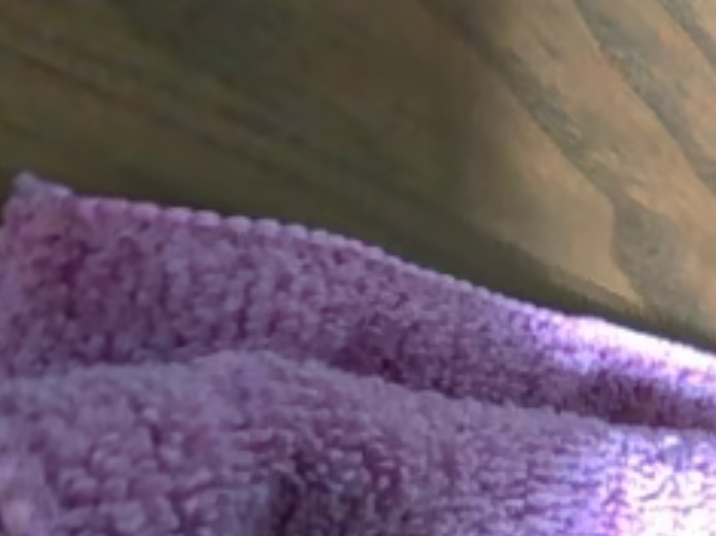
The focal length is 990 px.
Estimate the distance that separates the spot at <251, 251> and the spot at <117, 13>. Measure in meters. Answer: 0.026 m.
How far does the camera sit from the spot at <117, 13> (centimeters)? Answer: 9.0 cm.
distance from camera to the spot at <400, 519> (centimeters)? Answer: 11.0 cm.
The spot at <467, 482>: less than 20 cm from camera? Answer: Yes.
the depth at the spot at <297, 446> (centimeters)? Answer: 10.0 cm.
